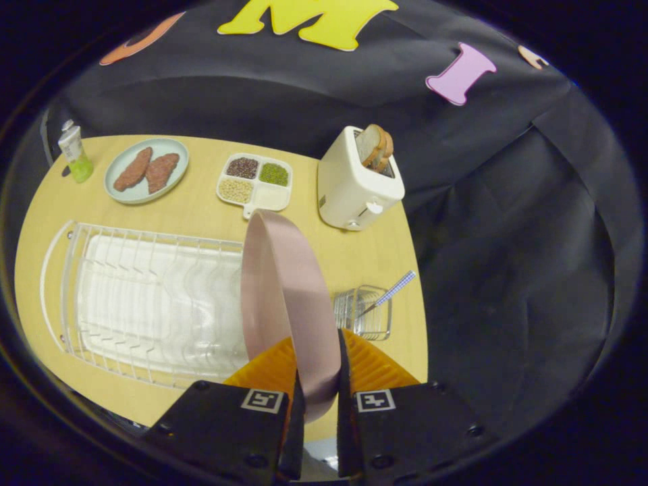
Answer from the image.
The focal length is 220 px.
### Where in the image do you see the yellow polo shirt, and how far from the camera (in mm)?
I can't spot any yellow polo shirt.

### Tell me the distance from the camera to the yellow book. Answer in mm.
I'd need a view that shows the yellow book, and this one doesn't.

### closer one? the surface at (245, 213) / the surface at (476, 259)
The surface at (245, 213)

### Point to the cream toaster, then give the depth in mm.
(356, 185), 370 millimetres

### What depth would a depth sensor at the camera report for the pale wood table near (190, 210) in mm?
~373 millimetres

### In the actual world, the surface at (224, 205) is how far from the surface at (468, 129) in mm?
~794 millimetres

